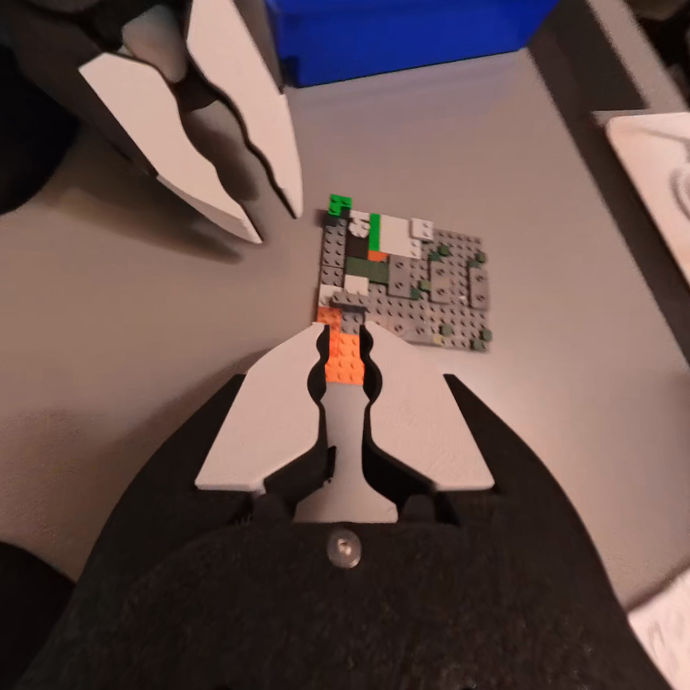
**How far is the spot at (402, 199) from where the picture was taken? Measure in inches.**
9.3 in

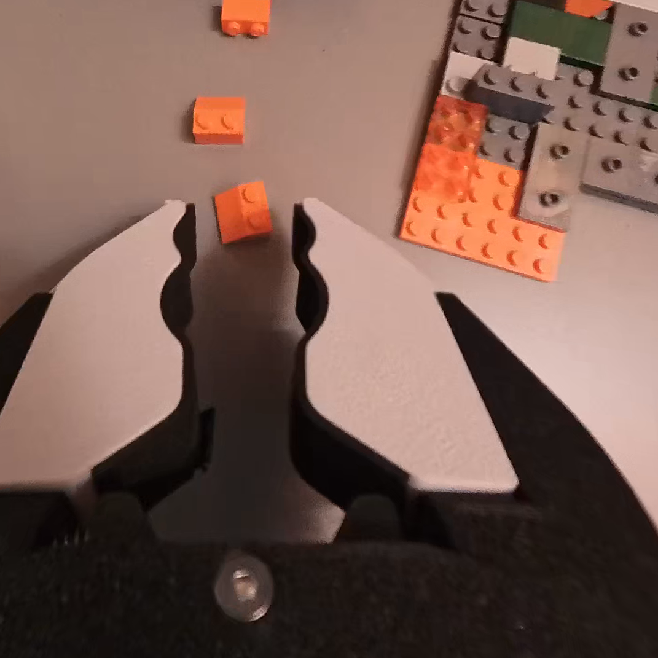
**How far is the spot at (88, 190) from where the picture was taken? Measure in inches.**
5.8 in

